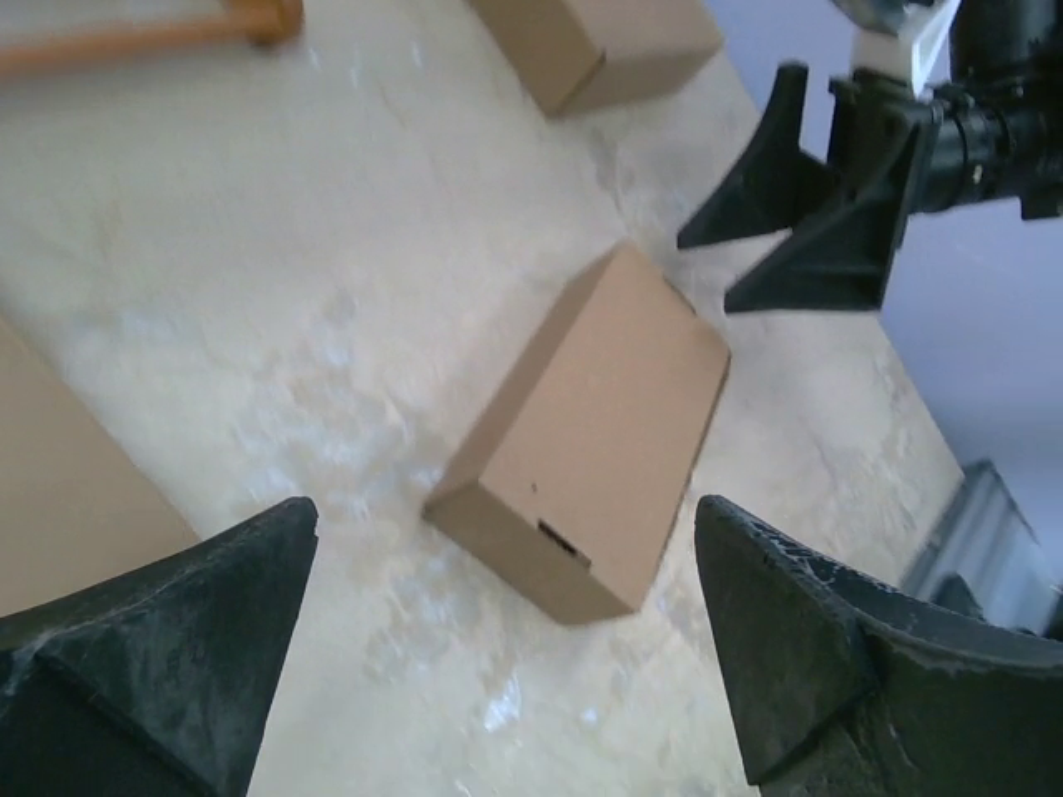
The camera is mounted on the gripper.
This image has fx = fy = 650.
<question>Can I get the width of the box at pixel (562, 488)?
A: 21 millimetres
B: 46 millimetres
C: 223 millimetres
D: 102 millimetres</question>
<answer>D</answer>
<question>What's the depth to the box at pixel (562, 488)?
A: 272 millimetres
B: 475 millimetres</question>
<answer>A</answer>
